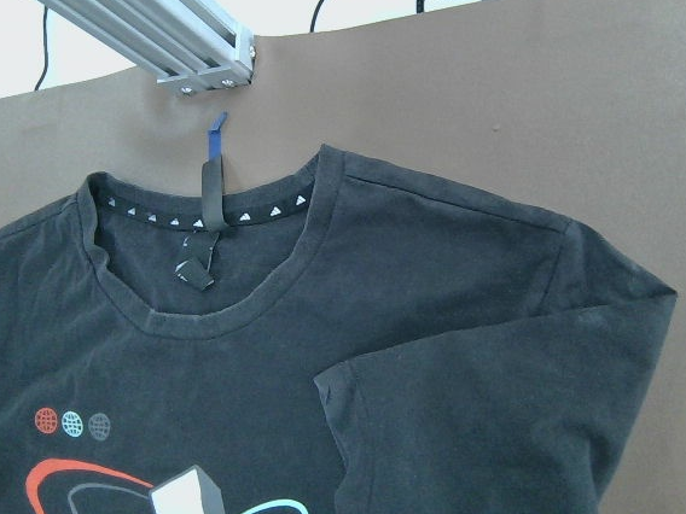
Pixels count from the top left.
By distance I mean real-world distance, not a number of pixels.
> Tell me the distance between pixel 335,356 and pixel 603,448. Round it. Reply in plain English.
About 0.14m apart.
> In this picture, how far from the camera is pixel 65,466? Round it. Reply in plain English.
Around 0.38m.
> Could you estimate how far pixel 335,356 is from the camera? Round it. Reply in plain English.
It's about 0.32m away.
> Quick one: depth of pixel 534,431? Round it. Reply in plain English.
Roughly 0.25m from the viewpoint.
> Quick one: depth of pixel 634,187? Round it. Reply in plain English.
That's 0.27m.
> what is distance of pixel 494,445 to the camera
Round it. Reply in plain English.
Its depth is about 0.25m.
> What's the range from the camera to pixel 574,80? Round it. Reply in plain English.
Approximately 0.29m.
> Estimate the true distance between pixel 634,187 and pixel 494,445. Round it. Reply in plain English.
Estimated: 0.14m.
